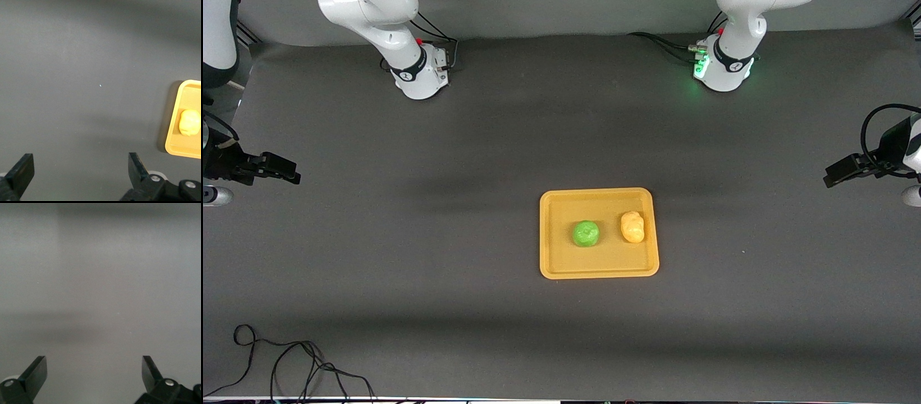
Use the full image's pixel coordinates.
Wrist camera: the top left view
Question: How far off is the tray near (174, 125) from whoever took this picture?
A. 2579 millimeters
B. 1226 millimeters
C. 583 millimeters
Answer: C

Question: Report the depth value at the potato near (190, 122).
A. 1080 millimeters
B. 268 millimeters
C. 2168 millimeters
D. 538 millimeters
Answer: D

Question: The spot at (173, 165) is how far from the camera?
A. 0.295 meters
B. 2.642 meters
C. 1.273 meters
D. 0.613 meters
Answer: D

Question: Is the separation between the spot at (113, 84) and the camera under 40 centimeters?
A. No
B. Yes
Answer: A

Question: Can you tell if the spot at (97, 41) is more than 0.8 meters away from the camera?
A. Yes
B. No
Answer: B

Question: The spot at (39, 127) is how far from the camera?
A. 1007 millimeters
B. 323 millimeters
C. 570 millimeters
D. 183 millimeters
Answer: C

